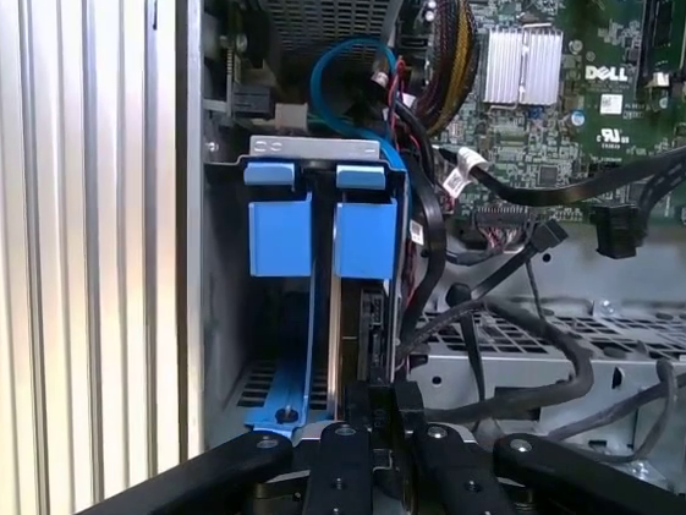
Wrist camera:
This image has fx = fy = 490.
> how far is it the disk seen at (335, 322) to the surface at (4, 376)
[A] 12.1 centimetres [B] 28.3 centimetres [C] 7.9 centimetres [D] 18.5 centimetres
B
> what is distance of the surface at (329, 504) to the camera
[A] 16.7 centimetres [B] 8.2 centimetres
B
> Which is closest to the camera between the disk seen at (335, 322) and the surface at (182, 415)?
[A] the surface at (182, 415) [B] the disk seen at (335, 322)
B
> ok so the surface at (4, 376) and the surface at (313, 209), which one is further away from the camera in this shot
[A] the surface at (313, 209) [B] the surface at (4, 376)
B
